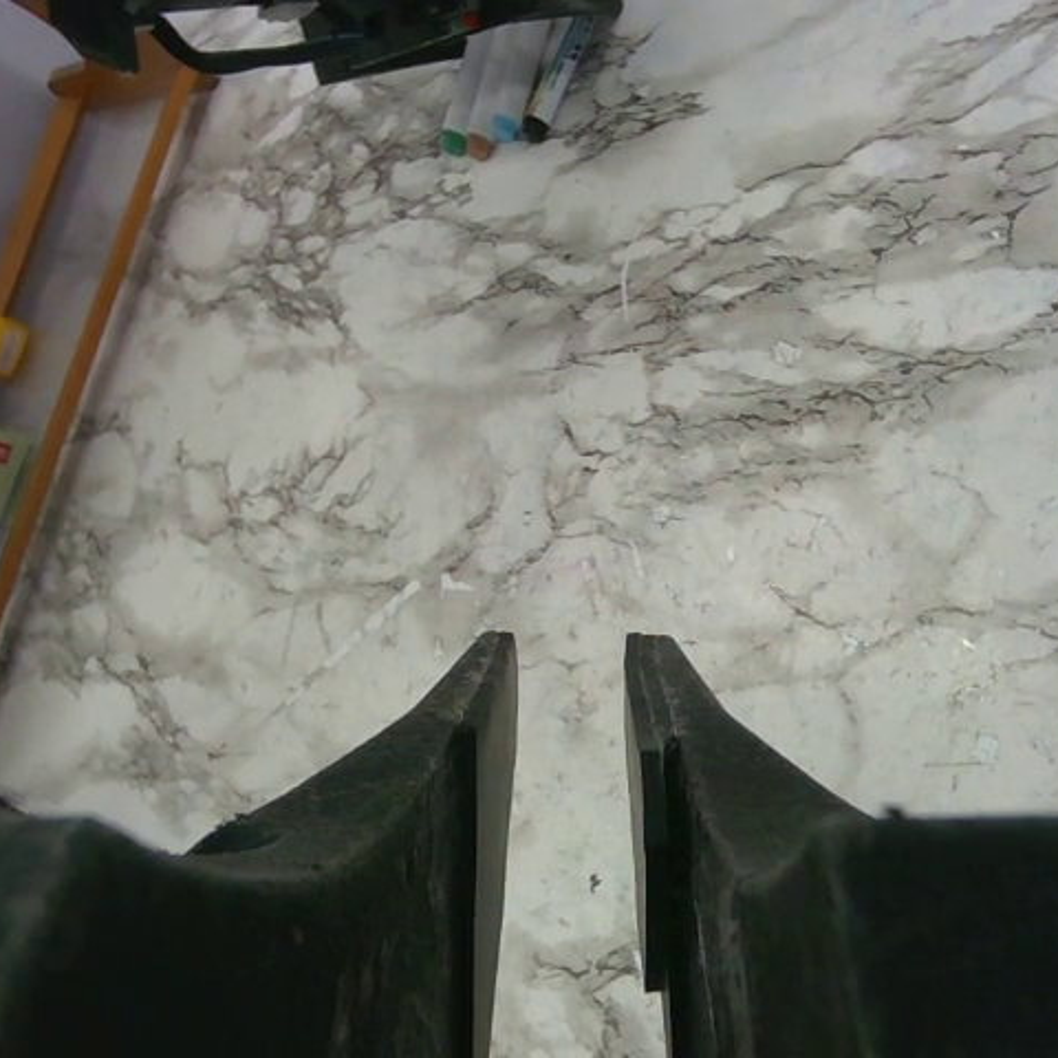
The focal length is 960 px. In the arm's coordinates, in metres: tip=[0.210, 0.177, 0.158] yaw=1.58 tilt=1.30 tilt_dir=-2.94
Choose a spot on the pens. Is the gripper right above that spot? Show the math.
Pens: pixel (503, 89)
Where the gripper would land: (897, 754)
Error right in the image ≈ -0.135 m
Error up in the image ≈ 0.297 m
Image right, in the arm's axes = (cos(yaw), sin(yaw)) = (cos(1.58), sin(1.58)) = (-0.009, 1.000)
Image up, in the arm's axes = (-sin(yaw), cos(yaw)) = (-1.000, -0.009)
Move = error right * image right + error up * image up = -0.135 * (-0.009, 1.000) + 0.297 * (-1.000, -0.009) = (-0.296, -0.138) m
New position = tip + move = (0.210, 0.177) + (-0.296, -0.138) = (-0.086, 0.039) m
Distance to move = sqrt((-0.296)^2 + (-0.138)^2) = 0.327 m
Lined up (within 0.02 m)? 0.327 >= 0.02, so no
